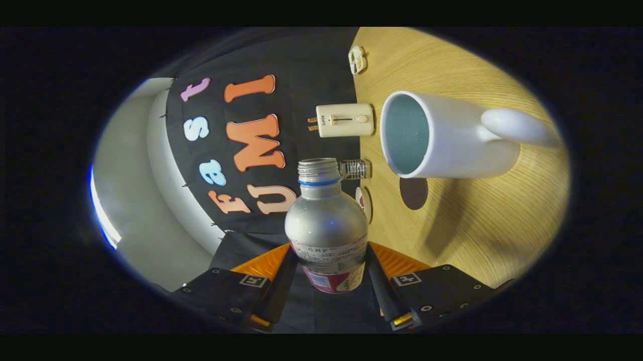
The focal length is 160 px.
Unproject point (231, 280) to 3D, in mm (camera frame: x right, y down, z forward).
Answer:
(-52, 59, 66)

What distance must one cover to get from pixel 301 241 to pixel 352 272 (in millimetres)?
57

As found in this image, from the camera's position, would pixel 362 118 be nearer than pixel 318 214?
No

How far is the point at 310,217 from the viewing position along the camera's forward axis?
10.1 cm

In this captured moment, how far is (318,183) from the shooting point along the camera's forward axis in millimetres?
101

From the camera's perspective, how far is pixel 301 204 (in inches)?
4.29

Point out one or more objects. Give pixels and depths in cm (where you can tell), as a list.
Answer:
- dark round coaster [413,193]
- white cup [442,136]
- wooden counter [472,225]
- slider [346,120]: 32.7 cm
- small clear bottle [355,169]

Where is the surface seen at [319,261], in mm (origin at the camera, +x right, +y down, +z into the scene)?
(-3, 61, 106)

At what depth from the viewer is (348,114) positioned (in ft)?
1.055

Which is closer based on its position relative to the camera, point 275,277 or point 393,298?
point 393,298

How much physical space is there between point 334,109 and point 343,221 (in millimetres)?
308

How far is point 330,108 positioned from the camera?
12.52 inches

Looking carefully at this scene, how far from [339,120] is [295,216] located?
0.294m

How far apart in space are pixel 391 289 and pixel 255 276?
75 millimetres

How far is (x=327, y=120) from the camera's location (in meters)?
0.327

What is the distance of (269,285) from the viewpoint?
0.236 ft

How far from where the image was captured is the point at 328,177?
0.102 m

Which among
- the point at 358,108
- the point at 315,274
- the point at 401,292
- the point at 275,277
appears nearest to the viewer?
the point at 401,292
